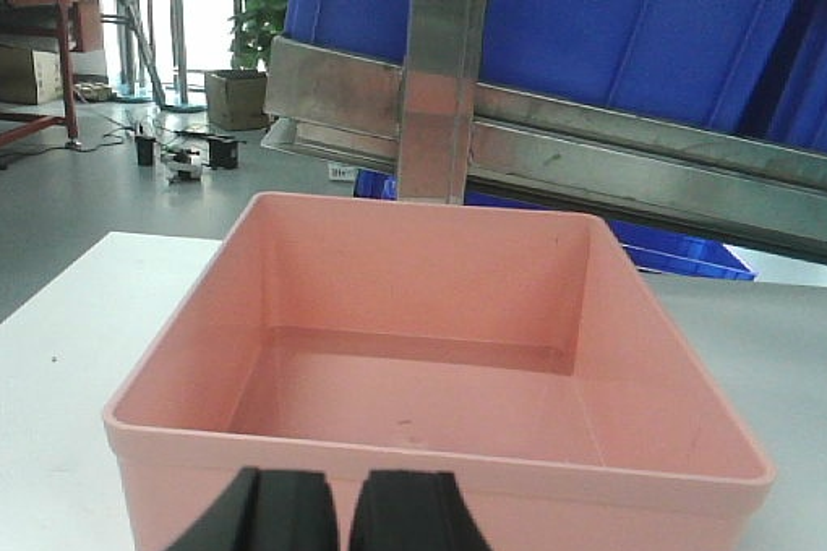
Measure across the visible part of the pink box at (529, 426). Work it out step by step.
Actual size ≈ 23.8 cm
Edge pixels: (155, 339), (771, 483)
Size in pixels = √((771 - 155)² + (483 - 339)²) = 633 px
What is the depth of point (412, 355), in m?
0.548
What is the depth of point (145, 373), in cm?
32.3
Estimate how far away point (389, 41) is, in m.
0.724
